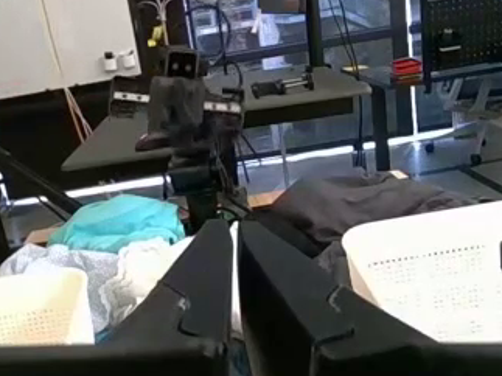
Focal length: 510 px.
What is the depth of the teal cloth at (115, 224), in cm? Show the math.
Physical size ≈ 20.1 cm
Edges: (52, 235), (177, 214)
Size in pixels = sqrt((177 - 52)^2 + (235 - 214)^2) = 127 px
Depth = focal length * physical size / size in pixels = 510 * 20.1 / 127 = 80.7 cm
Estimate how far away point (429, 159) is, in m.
3.347
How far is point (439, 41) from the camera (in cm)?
223.6
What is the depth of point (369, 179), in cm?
78.8
